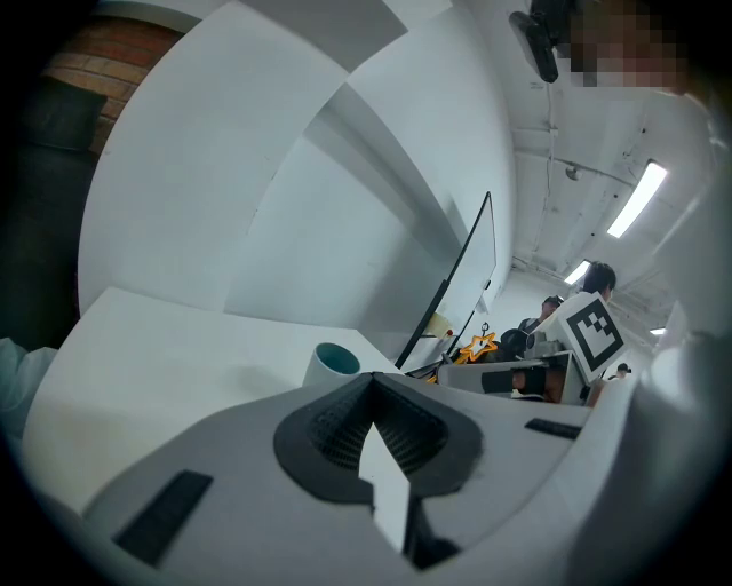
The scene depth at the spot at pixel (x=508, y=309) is 3.413 m.
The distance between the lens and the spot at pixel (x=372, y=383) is 0.100 m.
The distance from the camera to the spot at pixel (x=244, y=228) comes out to 0.326 m.
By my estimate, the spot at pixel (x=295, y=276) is 0.645 m from the camera.
